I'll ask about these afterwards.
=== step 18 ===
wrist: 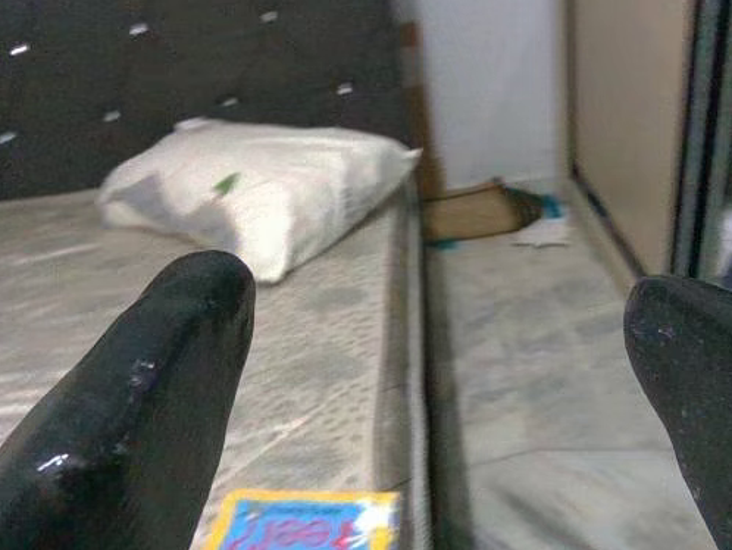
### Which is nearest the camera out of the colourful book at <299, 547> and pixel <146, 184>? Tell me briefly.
It's the colourful book at <299, 547>.

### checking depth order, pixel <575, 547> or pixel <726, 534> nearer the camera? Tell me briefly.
It's pixel <726, 534>.

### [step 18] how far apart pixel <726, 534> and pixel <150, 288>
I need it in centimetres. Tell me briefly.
Around 8.5 centimeters.

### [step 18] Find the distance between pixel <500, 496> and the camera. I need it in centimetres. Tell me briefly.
That's 98.6 centimeters.

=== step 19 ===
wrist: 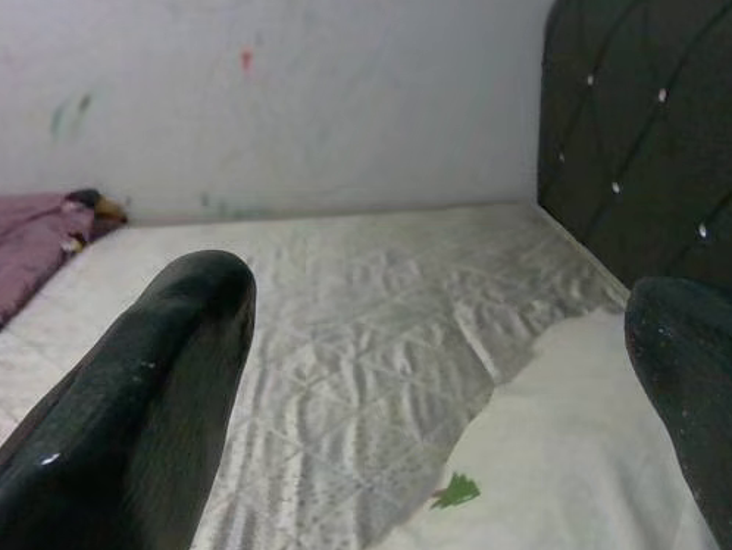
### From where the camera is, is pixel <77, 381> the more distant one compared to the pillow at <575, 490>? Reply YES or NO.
NO

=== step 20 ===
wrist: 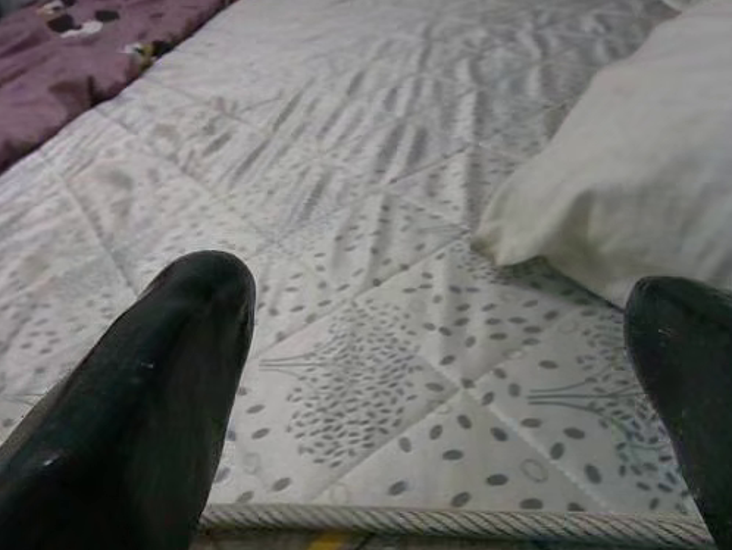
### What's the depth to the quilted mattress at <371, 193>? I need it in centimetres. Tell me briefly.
46.7 centimeters, roughly.

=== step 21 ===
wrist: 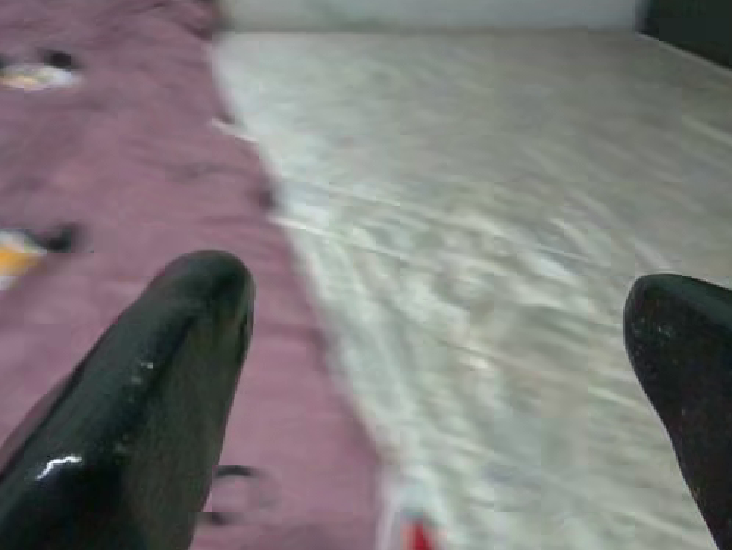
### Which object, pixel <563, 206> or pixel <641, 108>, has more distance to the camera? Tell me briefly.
Pixel <641, 108> is farther.

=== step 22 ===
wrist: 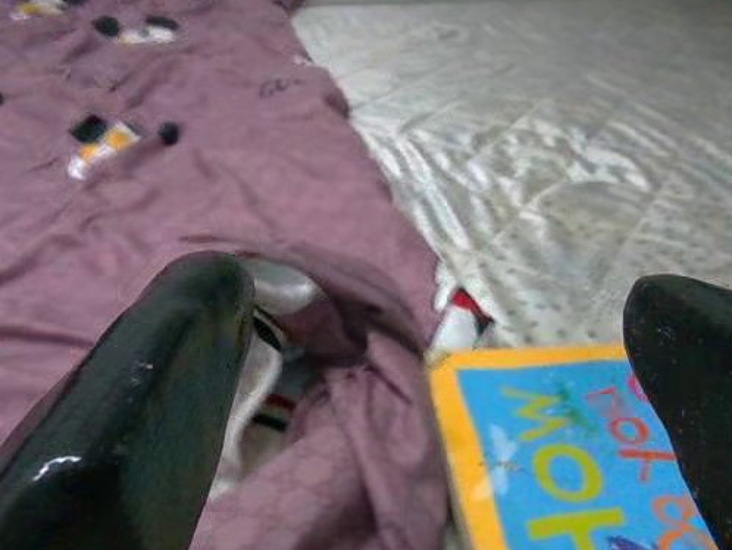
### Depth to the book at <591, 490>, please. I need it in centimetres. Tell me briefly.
About 26.1 centimeters from the camera.

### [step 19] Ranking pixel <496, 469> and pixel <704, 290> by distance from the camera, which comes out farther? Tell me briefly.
Pixel <496, 469> is the more distant one.

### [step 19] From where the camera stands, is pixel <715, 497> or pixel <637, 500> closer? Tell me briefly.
pixel <715, 497>

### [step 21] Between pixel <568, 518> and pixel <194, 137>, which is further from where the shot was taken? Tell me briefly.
The farther one is pixel <194, 137>.

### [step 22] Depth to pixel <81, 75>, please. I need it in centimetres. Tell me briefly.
Depth: 77.9 centimeters.

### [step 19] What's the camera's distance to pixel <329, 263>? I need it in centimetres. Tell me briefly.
Close to 120.3 centimeters.

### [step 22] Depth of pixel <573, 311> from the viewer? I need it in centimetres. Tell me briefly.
Depth: 40.0 centimeters.

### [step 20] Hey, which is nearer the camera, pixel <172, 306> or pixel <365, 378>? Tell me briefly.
Pixel <172, 306>, I think.

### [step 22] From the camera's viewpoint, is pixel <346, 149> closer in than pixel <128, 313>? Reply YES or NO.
NO

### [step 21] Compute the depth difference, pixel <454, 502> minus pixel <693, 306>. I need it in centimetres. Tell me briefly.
Pixel <454, 502> is farther by 29.7 centimeters.

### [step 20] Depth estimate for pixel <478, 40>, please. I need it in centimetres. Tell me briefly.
73.4 centimeters from the camera.

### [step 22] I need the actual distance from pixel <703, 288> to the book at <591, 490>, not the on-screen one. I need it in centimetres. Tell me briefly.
roughly 20.7 centimeters

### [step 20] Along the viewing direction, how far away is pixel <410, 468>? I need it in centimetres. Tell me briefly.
Somewhere near 26.2 centimeters.

